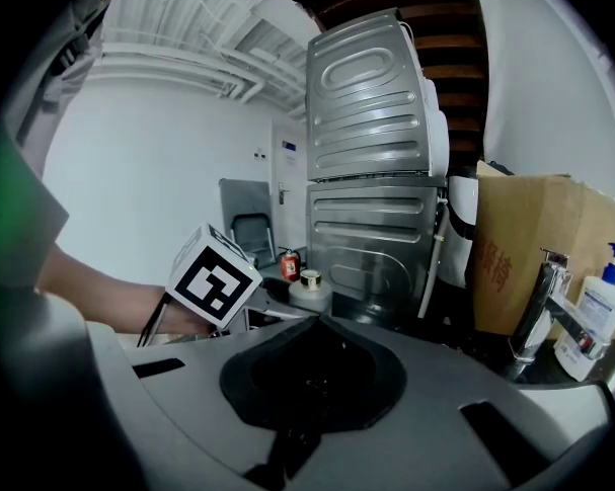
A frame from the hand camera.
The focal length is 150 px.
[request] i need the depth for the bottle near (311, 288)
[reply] 21.0 centimeters or so.
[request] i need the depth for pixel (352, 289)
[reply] 60.8 centimeters or so.
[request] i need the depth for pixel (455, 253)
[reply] 75.0 centimeters or so.
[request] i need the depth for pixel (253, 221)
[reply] 176.8 centimeters or so.
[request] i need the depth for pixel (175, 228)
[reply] 128.4 centimeters or so.
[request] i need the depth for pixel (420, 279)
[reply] 42.7 centimeters or so.
